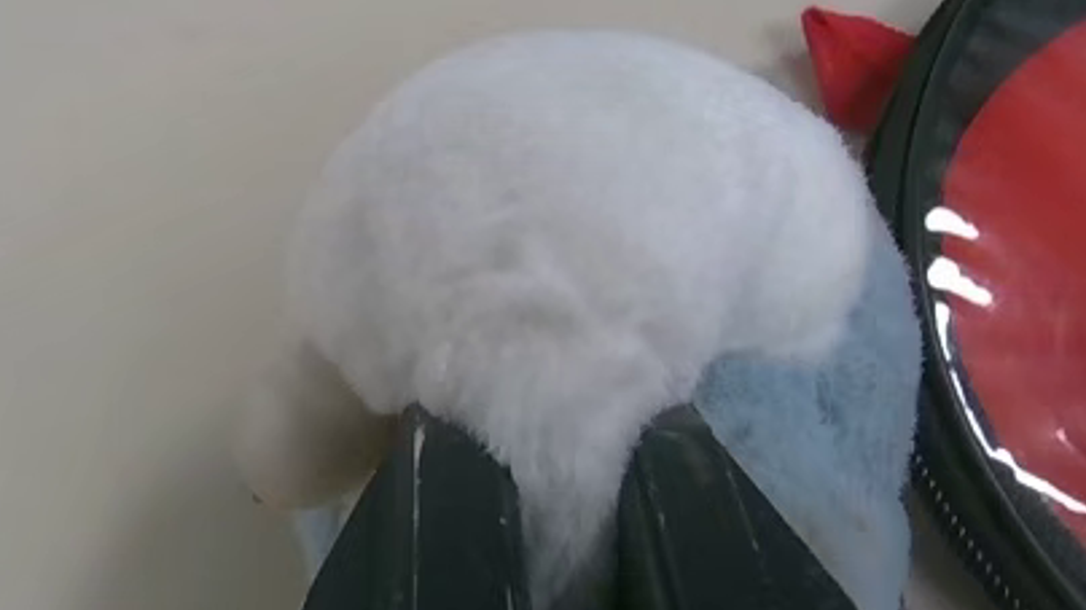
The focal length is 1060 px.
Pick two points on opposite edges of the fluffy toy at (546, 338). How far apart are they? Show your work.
True size: about 6.9 cm
Edge pixels: (281, 324), (920, 359)
Apparent size = sqrt((920 - 281)^2 + (359 - 324)^2) = 640 px
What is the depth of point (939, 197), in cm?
18.8
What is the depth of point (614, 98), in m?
0.098
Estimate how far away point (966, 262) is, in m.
0.182
